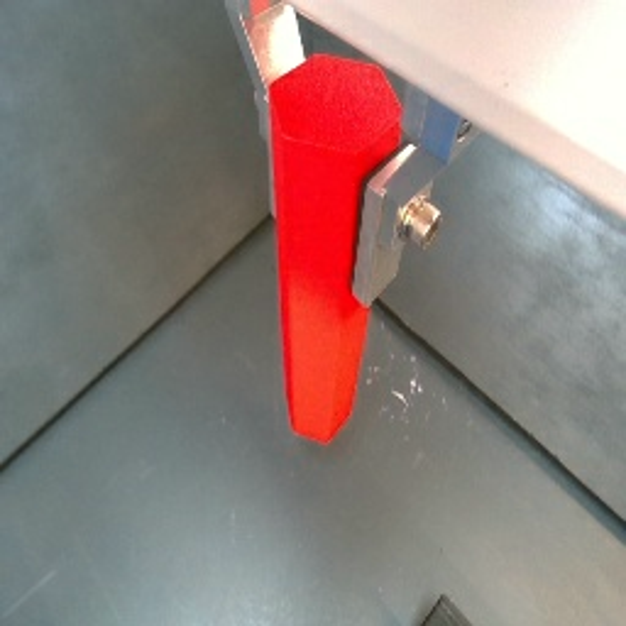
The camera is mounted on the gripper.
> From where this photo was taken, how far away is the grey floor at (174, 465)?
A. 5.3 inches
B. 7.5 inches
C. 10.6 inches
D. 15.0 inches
C
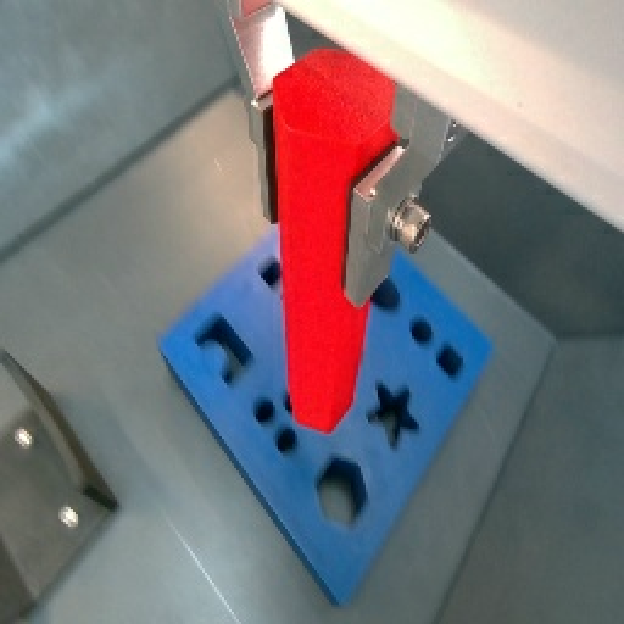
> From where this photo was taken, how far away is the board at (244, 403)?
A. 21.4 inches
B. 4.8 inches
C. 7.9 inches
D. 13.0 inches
D
